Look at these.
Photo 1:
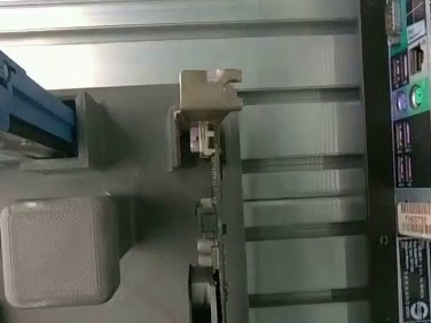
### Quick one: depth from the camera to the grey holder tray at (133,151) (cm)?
Around 25.7 cm

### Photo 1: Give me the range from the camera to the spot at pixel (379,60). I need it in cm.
Around 25.7 cm

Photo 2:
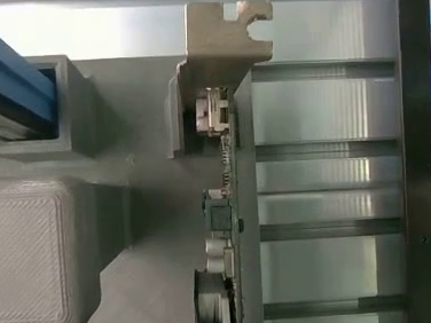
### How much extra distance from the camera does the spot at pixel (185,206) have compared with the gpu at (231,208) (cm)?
Around 7.3 cm

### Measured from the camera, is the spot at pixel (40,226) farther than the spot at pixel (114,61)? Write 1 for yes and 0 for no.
0

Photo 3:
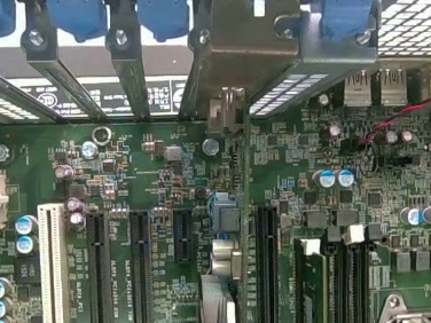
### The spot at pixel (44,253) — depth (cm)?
Around 20.1 cm

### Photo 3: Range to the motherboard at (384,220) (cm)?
Around 23.2 cm

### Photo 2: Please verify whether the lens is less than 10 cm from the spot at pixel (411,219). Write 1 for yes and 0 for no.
0

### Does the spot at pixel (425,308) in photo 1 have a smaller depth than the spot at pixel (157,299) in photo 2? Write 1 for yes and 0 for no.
0

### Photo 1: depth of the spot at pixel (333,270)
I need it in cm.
Around 26.6 cm

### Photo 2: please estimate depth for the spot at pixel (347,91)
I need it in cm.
Around 23.3 cm

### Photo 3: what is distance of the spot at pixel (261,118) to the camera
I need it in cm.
Around 22.5 cm

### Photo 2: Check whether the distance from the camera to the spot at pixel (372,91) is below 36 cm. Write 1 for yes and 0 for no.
1

